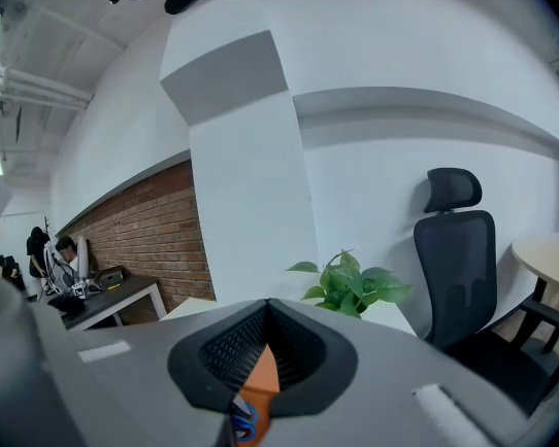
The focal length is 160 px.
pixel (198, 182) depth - 21 in.
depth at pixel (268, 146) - 18 in.
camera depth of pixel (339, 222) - 25 in.
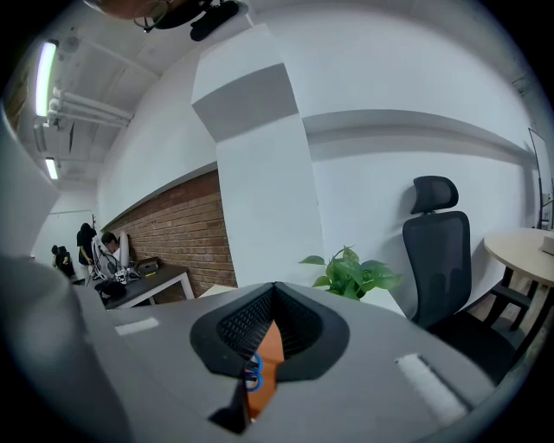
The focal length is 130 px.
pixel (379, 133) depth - 20 in.
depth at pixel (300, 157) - 18 in.
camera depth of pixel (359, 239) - 23 in.
